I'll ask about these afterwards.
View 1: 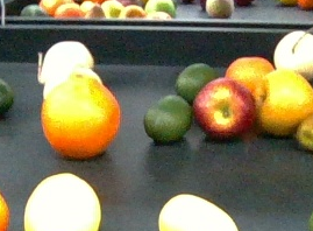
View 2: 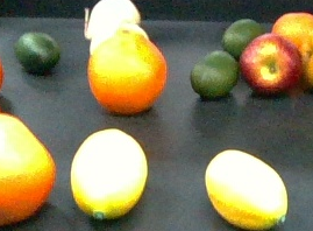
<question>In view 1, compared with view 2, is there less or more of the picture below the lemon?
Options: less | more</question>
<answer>less</answer>
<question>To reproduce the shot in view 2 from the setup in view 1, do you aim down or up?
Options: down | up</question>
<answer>down</answer>
